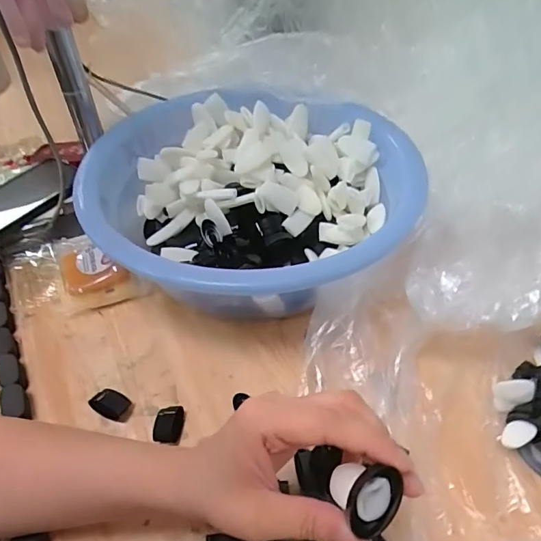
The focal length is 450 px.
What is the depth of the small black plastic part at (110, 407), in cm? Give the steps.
Opposite edges: (91, 397), (129, 416)
Real size: about 3.8 cm
Apparent size = sqrt((129 - 91)^2 + (416 - 397)^2) = 42 px
Distance = focal length * real size / apparent size = 450 * 3.8 / 42 = 40.7 cm
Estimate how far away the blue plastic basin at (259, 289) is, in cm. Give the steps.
Opposite edges: (72, 200), (427, 200)
Real size: about 38.8 cm
Apparent size = 427 - 72 = 355 px
Distance = focal length * real size / apparent size = 450 * 38.8 / 355 = 49.2 cm
